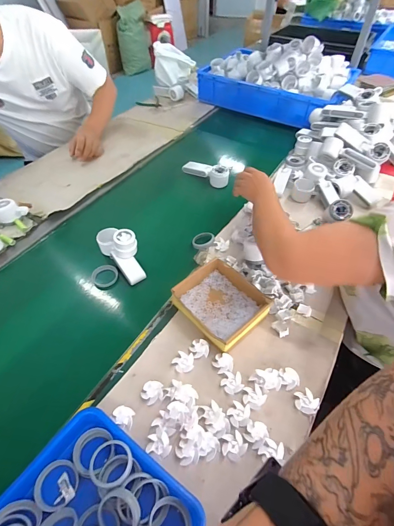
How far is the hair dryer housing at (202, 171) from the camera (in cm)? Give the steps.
Edges: (181, 169), (229, 176)
Real size ≈ 15.9 cm
Size in pixels = √((229 − 181)² + (176 − 169)²) = 49 px
Focal length ≈ 290 px
Depth = focal length × real size / size in pixels = 290 × 15.9 / 49 = 94.1 cm
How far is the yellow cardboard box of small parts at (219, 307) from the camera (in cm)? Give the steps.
Edges: (191, 272), (250, 331)
Real size ≈ 17.3 cm
Size in pixels = √((250 − 191)² + (331 − 272)²) = 83 px
Depth = focal length × real size / size in pixels = 290 × 17.3 / 83 = 60.4 cm
